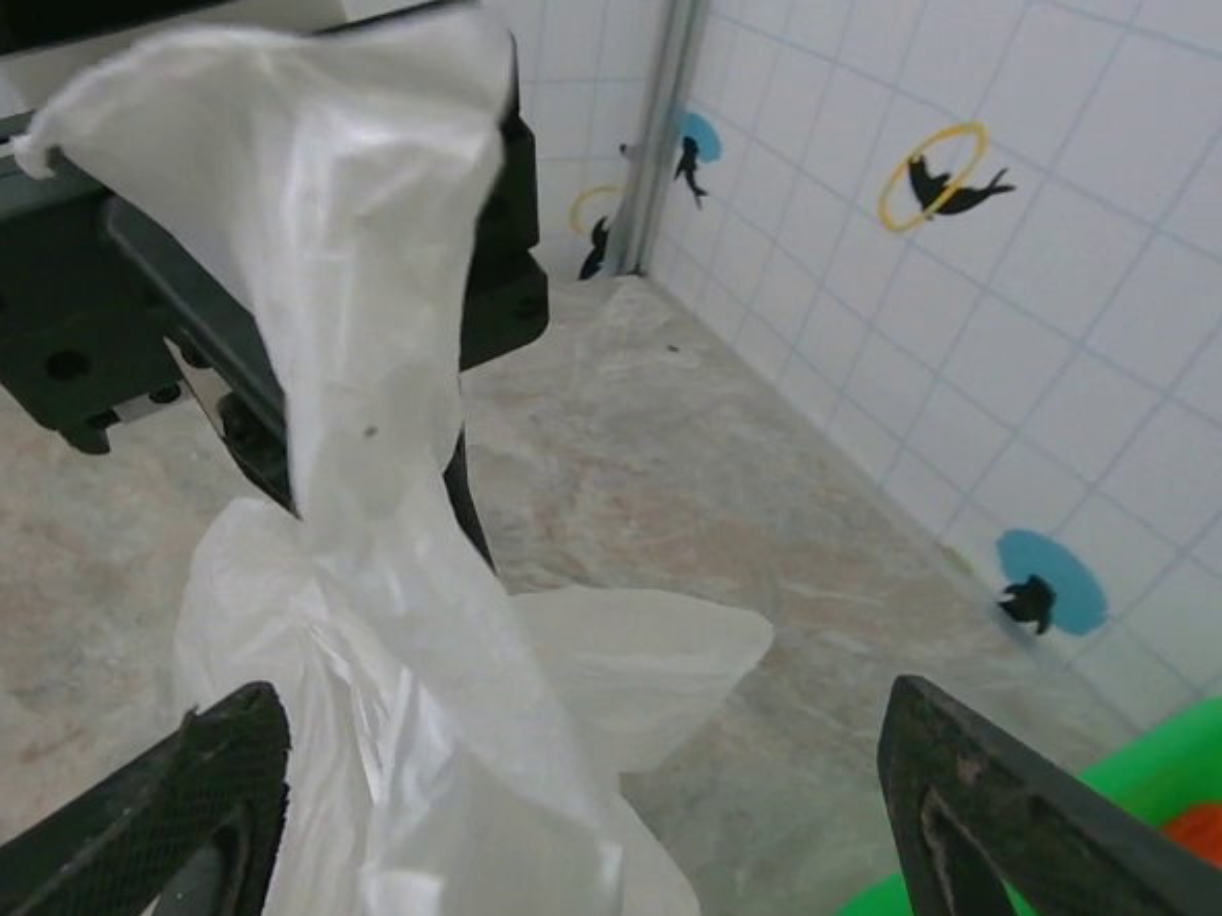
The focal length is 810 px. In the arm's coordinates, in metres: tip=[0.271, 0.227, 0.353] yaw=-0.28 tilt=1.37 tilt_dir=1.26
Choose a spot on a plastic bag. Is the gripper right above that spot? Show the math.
Plastic bag: at (420, 644)
Where the gripper would land: below the image
Gap right in the image ≈ -0.021 m
Gap up in the image ≈ 0.011 m
Image right, in the arm's axes = (cos(yaw), sin(yaw)) = (cos(-0.28), sin(-0.28)) = (0.961, -0.276)
Image up, in the arm's axes = (-sin(yaw), cos(yaw)) = (0.276, 0.961)
Move = gap right × image right + gap up × image up = -0.021 × (0.961, -0.276) + 0.011 × (0.276, 0.961) = (-0.017, 0.016) m
New position = tip + move = (0.271, 0.227) + (-0.017, 0.016) = (0.254, 0.243) m
Distance to move = √((-0.017)² + 0.016²) = 0.023 m
Lined up (within 0.02 m)? 0.023 ≥ 0.02, so no
